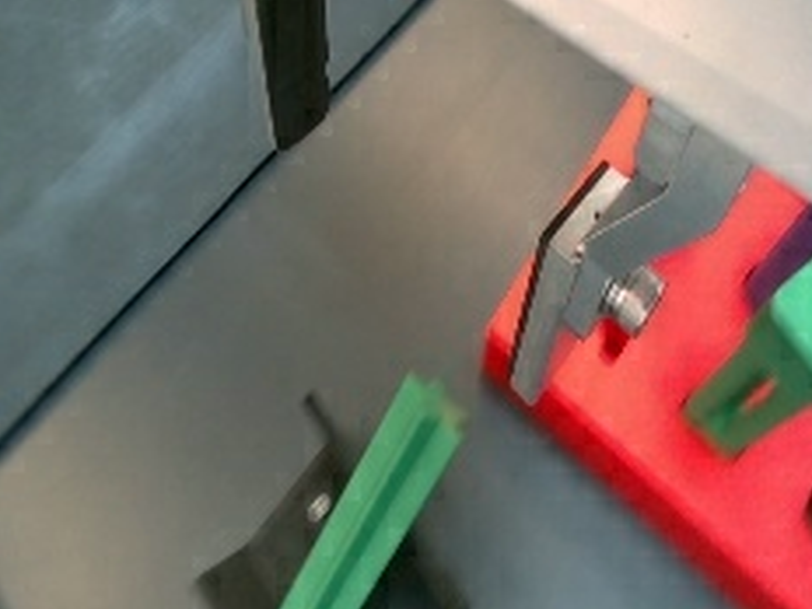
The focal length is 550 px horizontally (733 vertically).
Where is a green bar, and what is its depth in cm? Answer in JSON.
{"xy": [418, 435], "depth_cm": 25.1}
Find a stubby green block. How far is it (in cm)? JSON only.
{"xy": [785, 365], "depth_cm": 21.4}
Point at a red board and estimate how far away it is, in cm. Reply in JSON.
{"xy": [740, 519], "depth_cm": 28.0}
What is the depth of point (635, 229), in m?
0.10
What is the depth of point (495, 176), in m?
0.41
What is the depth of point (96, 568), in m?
0.36
